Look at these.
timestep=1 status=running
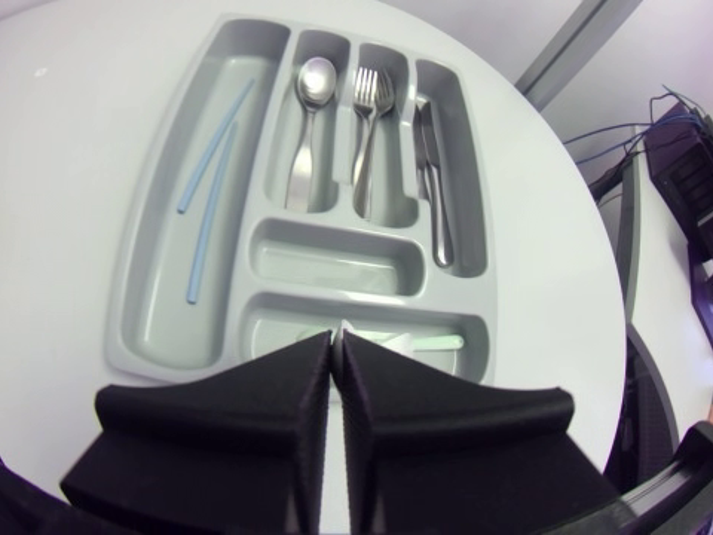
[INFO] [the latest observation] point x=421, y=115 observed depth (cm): 36.3
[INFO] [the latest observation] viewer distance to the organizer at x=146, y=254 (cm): 21.1
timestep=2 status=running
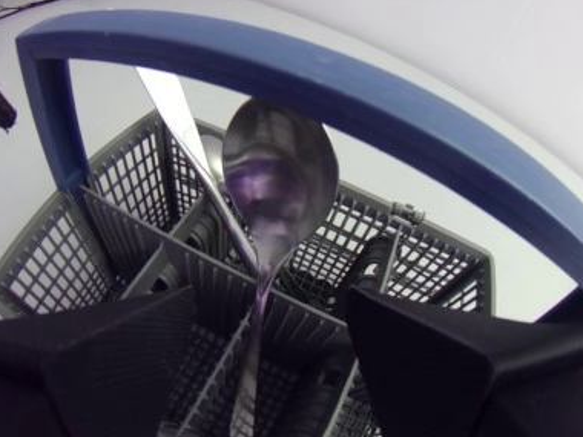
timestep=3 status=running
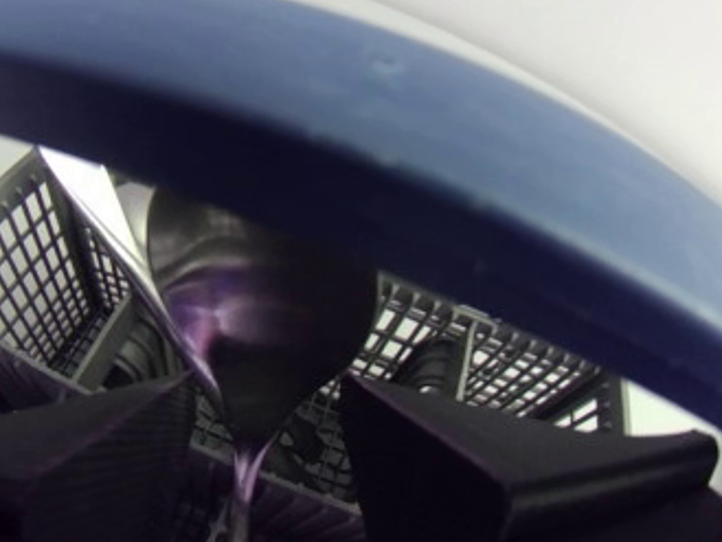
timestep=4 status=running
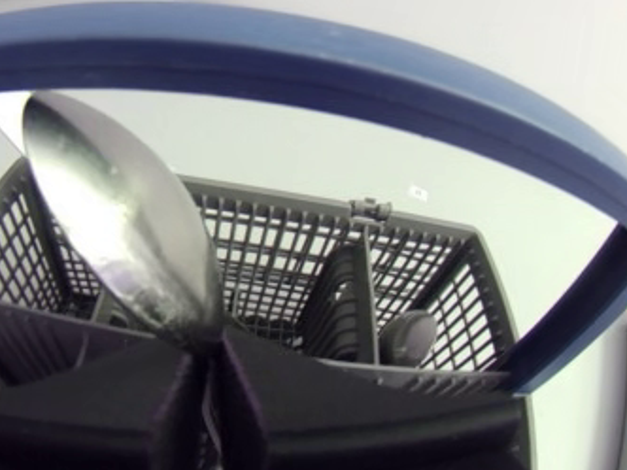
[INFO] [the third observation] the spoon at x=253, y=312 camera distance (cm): 10.6
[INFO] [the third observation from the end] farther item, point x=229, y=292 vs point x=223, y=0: point x=223, y=0
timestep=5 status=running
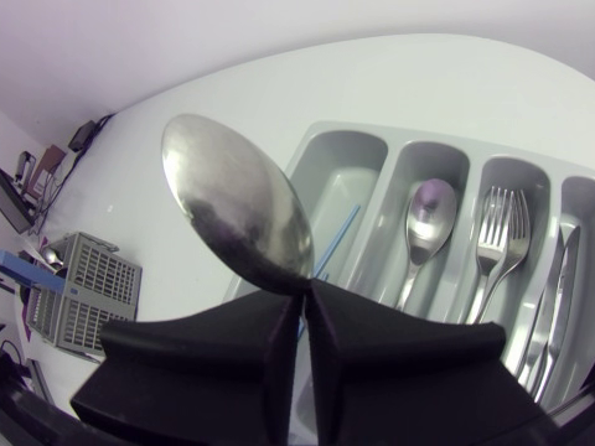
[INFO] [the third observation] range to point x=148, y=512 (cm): 8.6
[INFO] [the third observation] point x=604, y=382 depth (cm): 16.0
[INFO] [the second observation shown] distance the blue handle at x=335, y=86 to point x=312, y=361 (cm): 16.4
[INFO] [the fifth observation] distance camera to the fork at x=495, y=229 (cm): 18.5
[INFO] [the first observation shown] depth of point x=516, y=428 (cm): 4.1
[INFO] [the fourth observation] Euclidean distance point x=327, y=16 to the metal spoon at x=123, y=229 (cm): 61.0
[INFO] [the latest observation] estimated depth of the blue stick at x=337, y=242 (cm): 25.2
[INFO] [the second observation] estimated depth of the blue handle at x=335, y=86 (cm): 6.0
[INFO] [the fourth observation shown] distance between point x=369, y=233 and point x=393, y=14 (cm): 46.9
